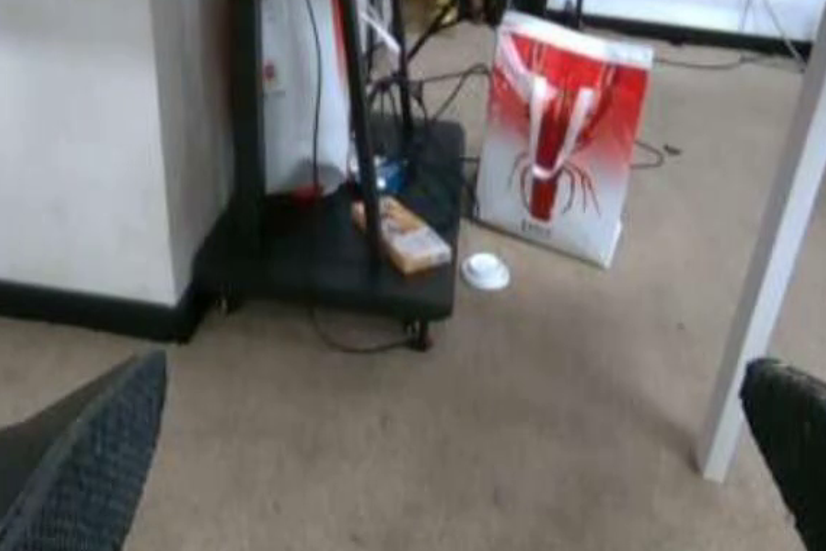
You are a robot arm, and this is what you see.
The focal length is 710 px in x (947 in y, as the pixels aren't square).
Am I right that the standing red-and-white bag is wider than 20 cm?
A. Yes
B. No
A.
